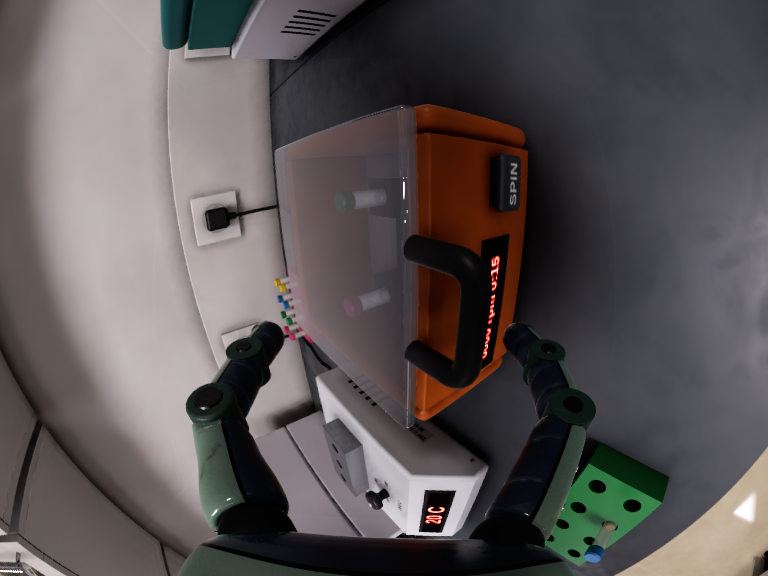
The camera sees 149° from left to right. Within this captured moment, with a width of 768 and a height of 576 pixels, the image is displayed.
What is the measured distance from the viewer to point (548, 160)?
13.1cm

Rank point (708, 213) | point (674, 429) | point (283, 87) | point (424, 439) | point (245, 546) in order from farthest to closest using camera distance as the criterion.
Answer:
point (283, 87)
point (424, 439)
point (674, 429)
point (708, 213)
point (245, 546)

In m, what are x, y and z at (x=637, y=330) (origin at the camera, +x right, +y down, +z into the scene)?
(0.131, 0.022, 0.112)

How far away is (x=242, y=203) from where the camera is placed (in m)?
0.470

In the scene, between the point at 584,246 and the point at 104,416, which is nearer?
the point at 584,246

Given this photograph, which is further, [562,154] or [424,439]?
[424,439]

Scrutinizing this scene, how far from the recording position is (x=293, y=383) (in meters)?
0.648

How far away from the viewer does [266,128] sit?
449 mm

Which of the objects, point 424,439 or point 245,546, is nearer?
point 245,546

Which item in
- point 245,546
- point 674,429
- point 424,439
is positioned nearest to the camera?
point 245,546

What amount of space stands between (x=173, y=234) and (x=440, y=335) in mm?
541

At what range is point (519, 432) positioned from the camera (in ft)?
0.635

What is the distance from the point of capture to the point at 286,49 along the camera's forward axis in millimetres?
261

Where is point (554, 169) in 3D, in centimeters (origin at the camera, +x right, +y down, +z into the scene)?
(9.1, -6.3, 13.0)

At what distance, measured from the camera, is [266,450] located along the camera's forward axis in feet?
1.680

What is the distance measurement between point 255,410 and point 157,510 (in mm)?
551

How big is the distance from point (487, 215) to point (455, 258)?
5.2 cm

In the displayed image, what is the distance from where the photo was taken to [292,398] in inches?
25.90

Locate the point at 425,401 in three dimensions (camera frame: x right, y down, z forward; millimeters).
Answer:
(20, 56, 136)

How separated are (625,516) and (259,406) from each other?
2.252ft

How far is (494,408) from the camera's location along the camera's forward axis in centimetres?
21.1

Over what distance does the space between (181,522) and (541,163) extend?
119.2 cm

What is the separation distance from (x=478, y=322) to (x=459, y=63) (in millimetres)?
172
